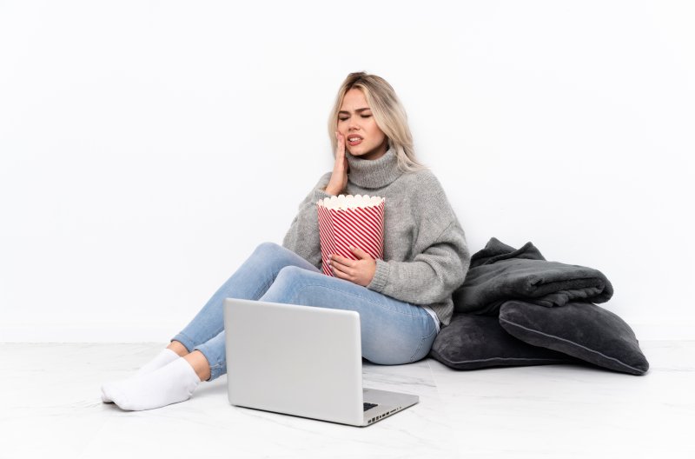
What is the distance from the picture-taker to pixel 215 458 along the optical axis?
68.7 inches

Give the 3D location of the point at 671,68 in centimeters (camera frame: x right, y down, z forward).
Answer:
(106, -53, 275)

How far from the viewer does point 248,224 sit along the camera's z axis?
2936 millimetres

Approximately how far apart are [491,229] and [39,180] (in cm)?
160

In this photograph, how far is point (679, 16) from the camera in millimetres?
2729

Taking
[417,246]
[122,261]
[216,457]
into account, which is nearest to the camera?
[216,457]

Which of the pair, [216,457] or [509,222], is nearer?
[216,457]

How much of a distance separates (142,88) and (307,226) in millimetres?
794

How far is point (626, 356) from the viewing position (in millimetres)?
2336

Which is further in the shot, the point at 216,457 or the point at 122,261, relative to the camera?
the point at 122,261

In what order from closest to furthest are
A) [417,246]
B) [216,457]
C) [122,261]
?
1. [216,457]
2. [417,246]
3. [122,261]

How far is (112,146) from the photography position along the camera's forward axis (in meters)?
2.94

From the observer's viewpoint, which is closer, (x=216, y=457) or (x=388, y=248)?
(x=216, y=457)

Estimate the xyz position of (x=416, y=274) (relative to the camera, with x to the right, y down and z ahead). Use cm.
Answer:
(20, 13, 238)

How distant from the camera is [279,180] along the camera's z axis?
114 inches

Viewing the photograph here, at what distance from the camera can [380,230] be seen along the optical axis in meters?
2.43

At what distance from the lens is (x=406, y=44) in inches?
110

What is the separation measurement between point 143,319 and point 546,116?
5.12 ft

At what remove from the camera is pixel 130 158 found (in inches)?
116

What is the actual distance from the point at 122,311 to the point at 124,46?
927 mm

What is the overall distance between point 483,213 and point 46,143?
1.55 metres

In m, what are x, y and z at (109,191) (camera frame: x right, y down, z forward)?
(-0.84, -0.13, 2.96)

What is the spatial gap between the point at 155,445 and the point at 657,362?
1508 millimetres
